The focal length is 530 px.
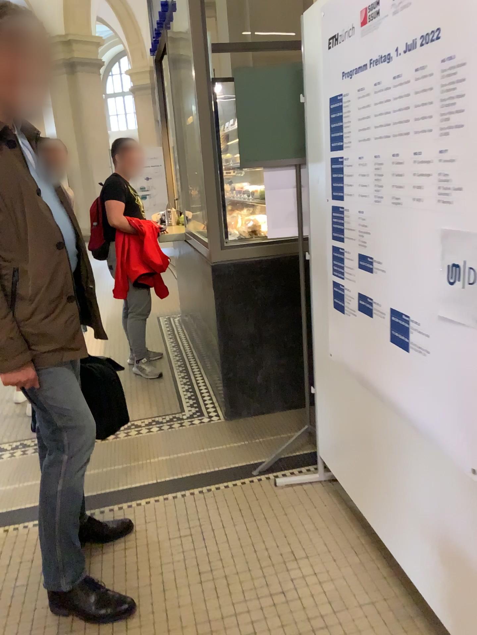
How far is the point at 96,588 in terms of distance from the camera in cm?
181

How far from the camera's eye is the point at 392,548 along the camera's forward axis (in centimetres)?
174

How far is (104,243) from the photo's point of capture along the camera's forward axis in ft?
12.8

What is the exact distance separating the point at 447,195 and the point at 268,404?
2.10 metres

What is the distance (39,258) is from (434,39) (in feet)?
4.01

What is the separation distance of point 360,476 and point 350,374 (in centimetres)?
38

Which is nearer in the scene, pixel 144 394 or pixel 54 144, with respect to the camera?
pixel 54 144

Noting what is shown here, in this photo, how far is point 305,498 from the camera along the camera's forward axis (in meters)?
2.31

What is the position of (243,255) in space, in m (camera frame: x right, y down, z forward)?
(0.02, -0.33, 2.88)

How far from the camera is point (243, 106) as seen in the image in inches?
88.9

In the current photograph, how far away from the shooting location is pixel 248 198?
3.32 meters

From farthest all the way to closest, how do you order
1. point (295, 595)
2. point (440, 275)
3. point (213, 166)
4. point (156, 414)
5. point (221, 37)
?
point (156, 414) → point (221, 37) → point (213, 166) → point (295, 595) → point (440, 275)

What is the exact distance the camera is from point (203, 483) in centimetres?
250

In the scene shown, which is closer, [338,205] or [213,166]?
[338,205]

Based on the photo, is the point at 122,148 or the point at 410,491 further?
the point at 122,148

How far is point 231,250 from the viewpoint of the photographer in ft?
9.40

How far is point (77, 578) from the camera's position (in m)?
1.77

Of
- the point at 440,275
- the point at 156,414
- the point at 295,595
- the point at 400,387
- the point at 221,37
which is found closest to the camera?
the point at 440,275

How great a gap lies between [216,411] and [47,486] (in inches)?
63.4

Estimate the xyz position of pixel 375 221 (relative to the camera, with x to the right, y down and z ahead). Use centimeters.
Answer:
(40, -28, 156)

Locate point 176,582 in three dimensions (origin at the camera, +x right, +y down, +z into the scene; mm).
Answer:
(-226, 958, 1896)

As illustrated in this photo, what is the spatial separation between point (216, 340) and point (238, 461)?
728 mm

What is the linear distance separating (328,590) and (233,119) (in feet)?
7.09
